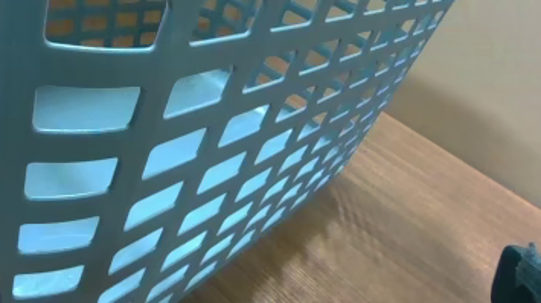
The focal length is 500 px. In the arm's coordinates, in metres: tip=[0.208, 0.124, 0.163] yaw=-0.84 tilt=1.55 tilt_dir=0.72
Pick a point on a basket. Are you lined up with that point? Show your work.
Basket: at (140, 114)
Going straight down, the gripper lands: below the image
Offset right in the image ≈ -0.030 m
Offset up in the image ≈ 0.042 m
Image right, in the arm's axes = (cos(yaw), sin(yaw)) = (cos(-0.84), sin(-0.84)) = (0.667, -0.745)
Image up, in the arm's axes = (-sin(yaw), cos(yaw)) = (0.745, 0.667)
Move = offset right · image right + offset up · image up = -0.030 · (0.667, -0.745) + 0.042 · (0.745, 0.667) = (0.011, 0.050) m
Goal = tip + move = (0.208, 0.124) + (0.011, 0.050) = (0.219, 0.174) m
Distance to move = √(0.011² + 0.050²) = 0.051 m
Lined up (within 0.02 m)? 0.051 ≥ 0.02, so no
